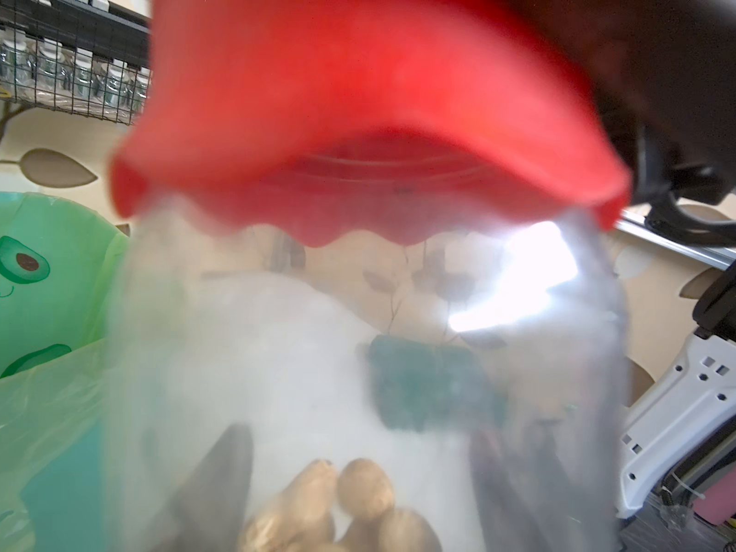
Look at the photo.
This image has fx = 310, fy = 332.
For the log: distance between the green liner at (39, 311) and the point at (435, 491)? Report lengths in mm.
=> 397
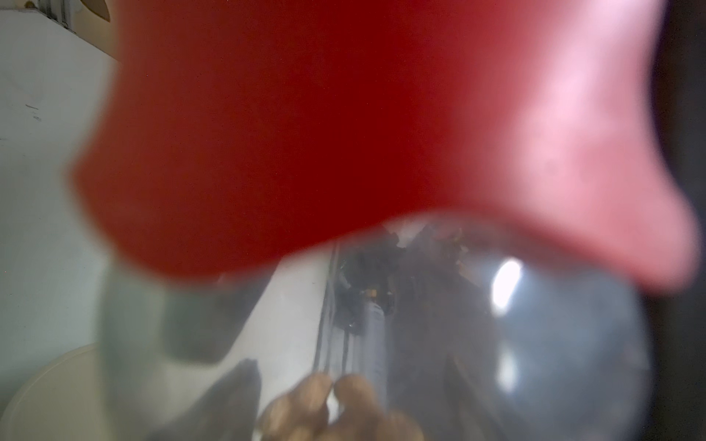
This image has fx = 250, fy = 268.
For the log: distance between the point at (261, 393) and the point at (108, 272)? Report lengths in mm.
=> 331
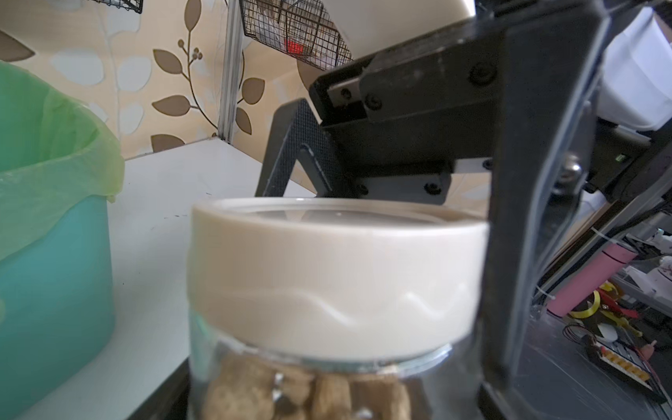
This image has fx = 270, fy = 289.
For the log: distance between the point at (92, 213) and the short jar at (218, 375)? Report lengths in mm.
=> 249
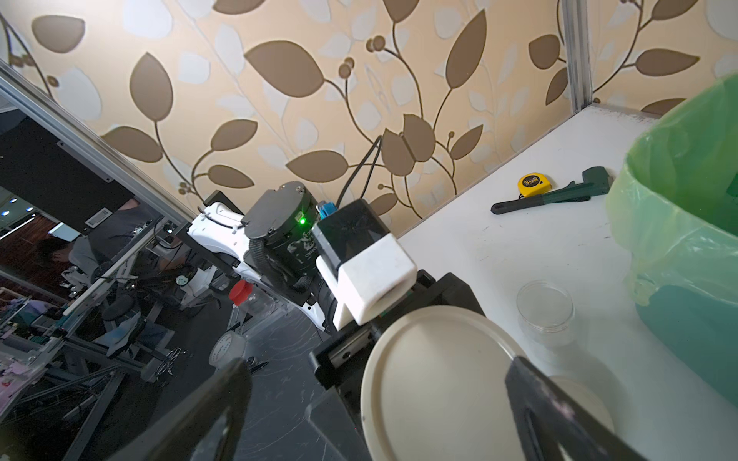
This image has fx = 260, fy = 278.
For the log: distance between the point at (449, 176) and the point at (459, 118)? Report lengths in mm.
=> 153
